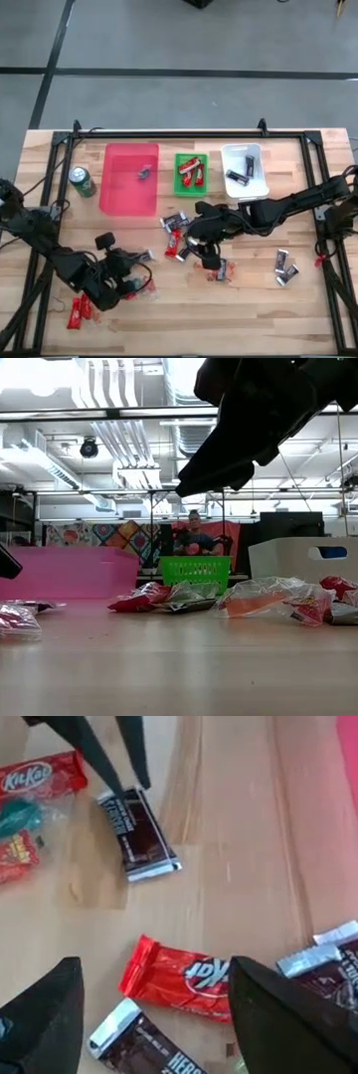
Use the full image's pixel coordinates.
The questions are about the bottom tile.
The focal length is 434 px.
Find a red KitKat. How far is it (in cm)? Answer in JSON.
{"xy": [178, 975], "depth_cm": 21.5}
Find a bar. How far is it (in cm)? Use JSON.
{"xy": [139, 833], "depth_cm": 26.6}
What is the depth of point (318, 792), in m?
0.286
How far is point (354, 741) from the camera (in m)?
0.279
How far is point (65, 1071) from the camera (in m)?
0.083
